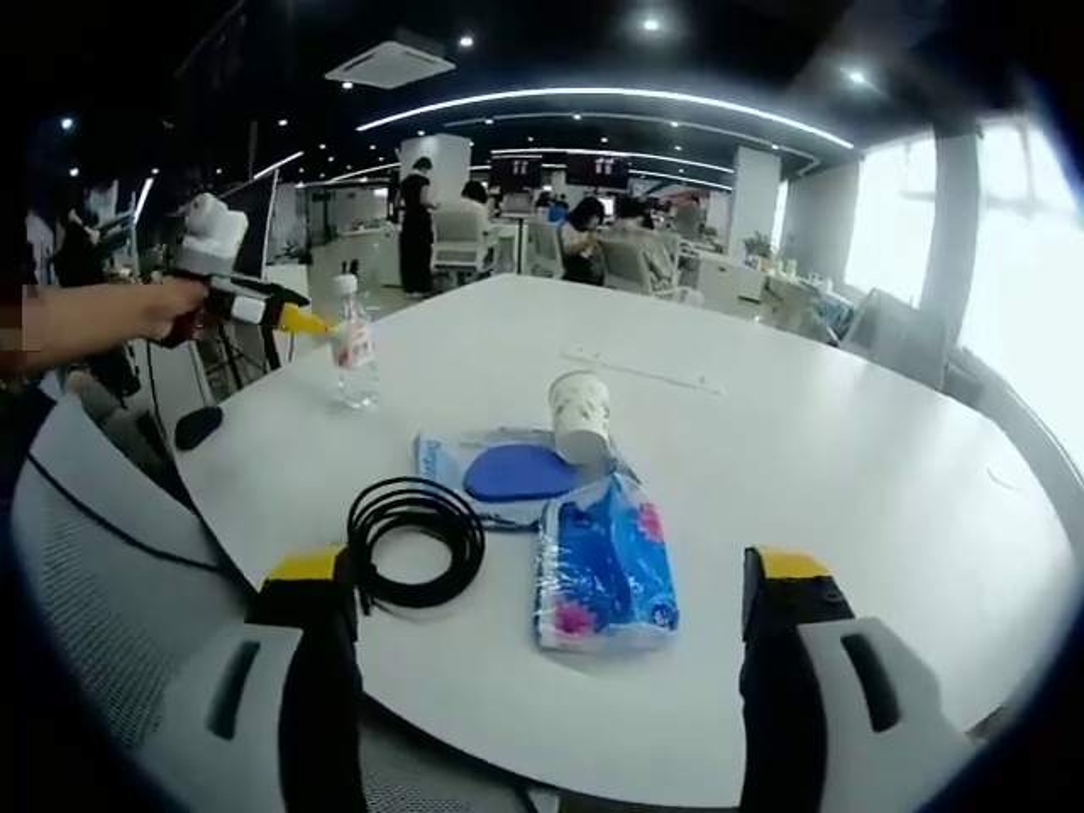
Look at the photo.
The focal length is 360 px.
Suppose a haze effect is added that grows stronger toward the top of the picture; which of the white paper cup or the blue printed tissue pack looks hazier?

the white paper cup

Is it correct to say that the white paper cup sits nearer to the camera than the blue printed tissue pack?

no

